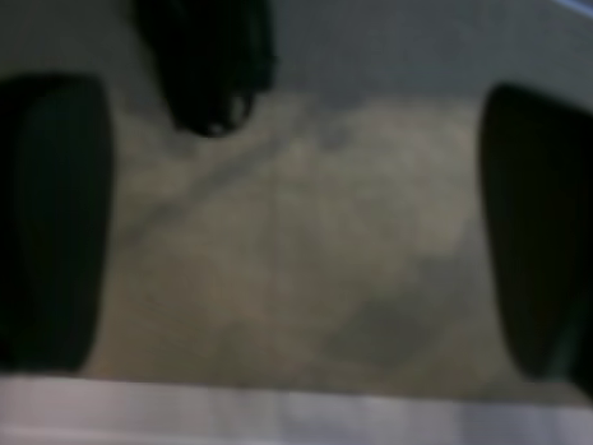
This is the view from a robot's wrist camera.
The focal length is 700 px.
Is the point at (412, 255) nearer to the point the photo was taken from than the point at (427, 375)? Answer in JSON.
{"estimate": true}
Could you estimate how far the point at (366, 237) is from the camera? (in millimetres) Roughly is fine. Answer in JSON.
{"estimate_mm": 878}
What's the depth of the point at (279, 376) in this frame? (in millimetres) Roughly is fine. Answer in JSON.
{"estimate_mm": 1132}
Depth estimate for the point at (245, 444), please. (in millimetres) Roughly is fine. Answer in JSON.
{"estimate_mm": 1123}
i need the depth for the point at (401, 82)
(in millimetres) Roughly is fine. Answer in JSON.
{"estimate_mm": 695}
How far away from the viewer does the point at (181, 226) sit? (in millimetres) Roughly is fine. Answer in JSON.
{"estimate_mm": 863}
